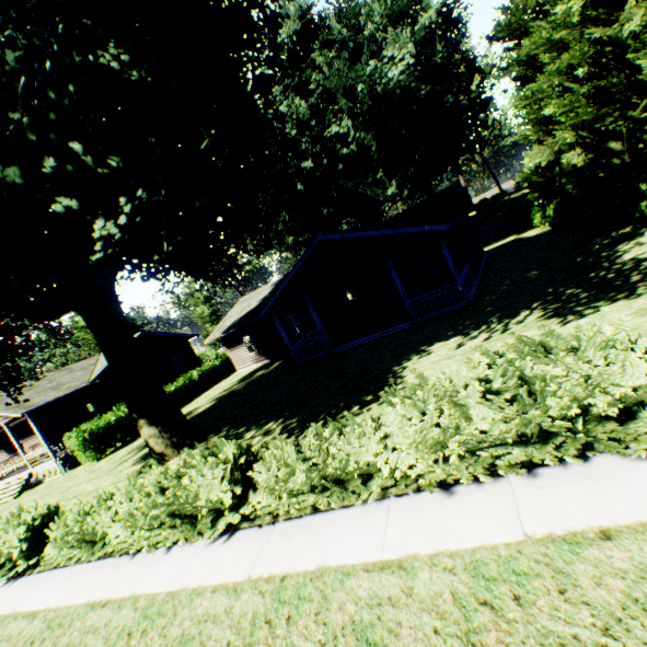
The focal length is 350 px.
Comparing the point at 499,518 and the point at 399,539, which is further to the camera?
the point at 399,539

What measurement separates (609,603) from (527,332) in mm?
7693

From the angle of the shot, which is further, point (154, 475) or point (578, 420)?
point (154, 475)

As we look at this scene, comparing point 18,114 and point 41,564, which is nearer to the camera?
point 18,114

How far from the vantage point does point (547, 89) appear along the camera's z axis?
75.7 ft

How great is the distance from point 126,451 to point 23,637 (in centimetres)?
1446

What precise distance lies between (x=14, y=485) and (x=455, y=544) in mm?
29599

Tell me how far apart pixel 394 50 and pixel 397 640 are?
1236 inches

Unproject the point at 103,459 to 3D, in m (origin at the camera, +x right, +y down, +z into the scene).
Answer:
(-13.04, 8.10, 20.93)

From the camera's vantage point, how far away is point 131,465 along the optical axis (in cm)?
1605

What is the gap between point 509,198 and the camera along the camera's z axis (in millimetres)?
53069

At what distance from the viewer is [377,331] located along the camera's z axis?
1894cm

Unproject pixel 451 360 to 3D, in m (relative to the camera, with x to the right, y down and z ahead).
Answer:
(3.76, 1.10, 10.14)

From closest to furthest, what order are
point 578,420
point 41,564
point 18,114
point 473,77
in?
point 578,420 < point 18,114 < point 41,564 < point 473,77

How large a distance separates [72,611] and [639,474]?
31.4 ft

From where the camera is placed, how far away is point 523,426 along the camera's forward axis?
4.43 meters

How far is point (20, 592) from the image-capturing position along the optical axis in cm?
851

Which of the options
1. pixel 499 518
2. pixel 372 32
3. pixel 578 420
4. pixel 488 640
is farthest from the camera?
pixel 372 32

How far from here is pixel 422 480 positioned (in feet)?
16.3

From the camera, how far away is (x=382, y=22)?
27.5m

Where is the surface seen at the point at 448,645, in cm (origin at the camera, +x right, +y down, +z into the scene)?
(116, 299, 316)

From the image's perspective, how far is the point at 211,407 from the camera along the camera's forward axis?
810 inches

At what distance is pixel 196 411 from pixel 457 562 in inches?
807
